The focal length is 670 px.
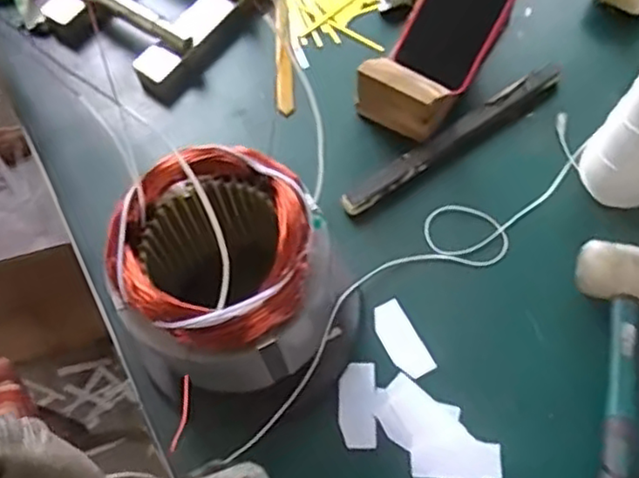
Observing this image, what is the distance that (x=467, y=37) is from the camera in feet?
2.144

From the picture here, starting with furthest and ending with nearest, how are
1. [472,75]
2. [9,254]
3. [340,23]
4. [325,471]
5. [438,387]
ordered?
[9,254]
[340,23]
[472,75]
[438,387]
[325,471]

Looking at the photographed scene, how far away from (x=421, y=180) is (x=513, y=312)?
148 mm

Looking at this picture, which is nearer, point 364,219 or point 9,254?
point 364,219

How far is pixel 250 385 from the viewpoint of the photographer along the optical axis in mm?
532

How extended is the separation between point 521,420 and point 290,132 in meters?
0.350

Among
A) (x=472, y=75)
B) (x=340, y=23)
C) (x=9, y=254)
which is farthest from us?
(x=9, y=254)

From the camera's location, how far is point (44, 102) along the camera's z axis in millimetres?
695

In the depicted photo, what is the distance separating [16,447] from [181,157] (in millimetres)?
271

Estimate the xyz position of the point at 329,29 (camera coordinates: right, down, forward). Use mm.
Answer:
(10, -231, 731)

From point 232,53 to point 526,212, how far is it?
353mm

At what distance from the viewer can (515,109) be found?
26.30 inches

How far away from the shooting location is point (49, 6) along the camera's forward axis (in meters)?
0.732

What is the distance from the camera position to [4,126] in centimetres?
123.4

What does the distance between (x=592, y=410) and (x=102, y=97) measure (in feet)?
1.848

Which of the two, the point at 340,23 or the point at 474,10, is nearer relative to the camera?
the point at 474,10

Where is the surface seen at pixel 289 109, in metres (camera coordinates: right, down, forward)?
(-0.031, -0.135, 0.690)

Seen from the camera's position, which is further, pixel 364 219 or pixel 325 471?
pixel 364 219

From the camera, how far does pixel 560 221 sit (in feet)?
2.047

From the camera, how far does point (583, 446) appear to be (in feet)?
1.839

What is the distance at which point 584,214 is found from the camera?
62.9 centimetres

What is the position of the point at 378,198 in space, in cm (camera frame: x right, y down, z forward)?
(5.6, -3.8, 63.4)

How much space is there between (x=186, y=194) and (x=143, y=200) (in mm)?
37
